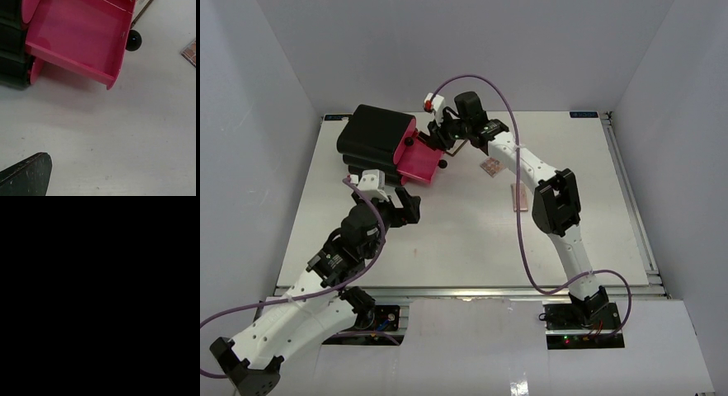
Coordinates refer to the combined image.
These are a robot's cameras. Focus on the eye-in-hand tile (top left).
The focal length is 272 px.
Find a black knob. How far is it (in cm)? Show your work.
Pixel: (135, 41)
Edges: (132, 51), (136, 31)
Span in the image = √((136 − 132)² + (51 − 31)²) = 20 px
True span ≈ 2.8 cm
Depth = focal length × true span ÷ span in the image = 272 × 2.8 ÷ 20 = 38.1 cm
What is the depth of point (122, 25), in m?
0.403
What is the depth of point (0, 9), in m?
0.256
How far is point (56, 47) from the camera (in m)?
0.354
